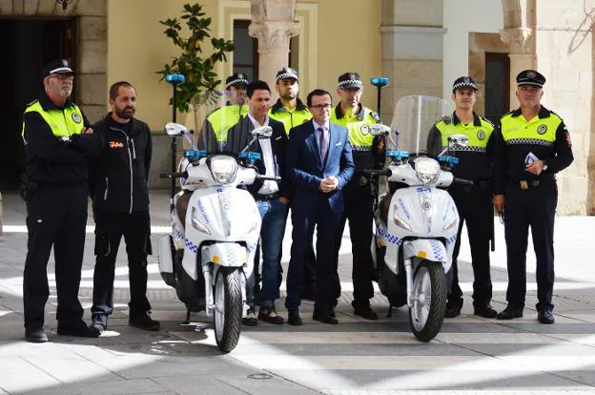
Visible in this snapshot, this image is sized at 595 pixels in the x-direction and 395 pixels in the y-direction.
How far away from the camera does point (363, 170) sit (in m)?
12.7

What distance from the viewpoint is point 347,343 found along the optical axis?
1143 cm

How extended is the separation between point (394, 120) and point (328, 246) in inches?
44.5

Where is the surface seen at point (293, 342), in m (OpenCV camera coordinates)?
(-0.03, 0.94, 11.41)

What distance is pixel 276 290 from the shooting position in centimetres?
1246

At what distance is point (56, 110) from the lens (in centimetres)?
1130

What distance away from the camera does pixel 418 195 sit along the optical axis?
1198 centimetres

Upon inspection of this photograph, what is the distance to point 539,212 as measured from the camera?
12.7 meters

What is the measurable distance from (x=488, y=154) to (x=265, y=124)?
5.86 ft

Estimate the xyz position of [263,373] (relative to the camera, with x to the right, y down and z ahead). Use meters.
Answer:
(-0.19, 1.00, 10.02)

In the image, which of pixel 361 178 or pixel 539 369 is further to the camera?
pixel 361 178

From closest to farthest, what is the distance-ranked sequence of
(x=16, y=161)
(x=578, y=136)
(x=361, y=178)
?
(x=361, y=178)
(x=578, y=136)
(x=16, y=161)

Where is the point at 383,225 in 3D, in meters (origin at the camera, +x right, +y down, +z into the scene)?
(0.61, 0.20, 12.44)

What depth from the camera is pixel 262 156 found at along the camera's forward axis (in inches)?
488

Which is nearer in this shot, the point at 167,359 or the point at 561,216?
the point at 167,359

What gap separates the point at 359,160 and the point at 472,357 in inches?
103

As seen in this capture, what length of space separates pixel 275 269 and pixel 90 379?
3094mm

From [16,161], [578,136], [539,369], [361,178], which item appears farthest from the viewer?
[16,161]

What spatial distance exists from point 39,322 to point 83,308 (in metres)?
1.51

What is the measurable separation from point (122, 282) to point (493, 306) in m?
3.12

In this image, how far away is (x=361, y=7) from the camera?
2734 cm

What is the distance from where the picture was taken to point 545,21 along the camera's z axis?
929 inches

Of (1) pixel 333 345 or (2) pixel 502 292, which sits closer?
(1) pixel 333 345
